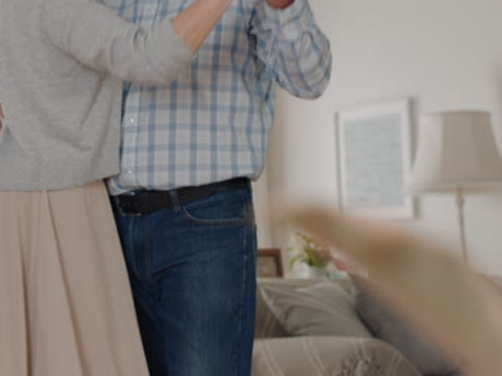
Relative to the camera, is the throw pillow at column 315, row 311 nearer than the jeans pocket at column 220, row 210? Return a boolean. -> false
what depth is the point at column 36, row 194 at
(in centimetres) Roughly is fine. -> 257 cm
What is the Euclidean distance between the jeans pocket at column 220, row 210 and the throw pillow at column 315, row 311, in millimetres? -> 1742 mm
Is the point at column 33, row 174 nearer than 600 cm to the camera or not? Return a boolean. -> true
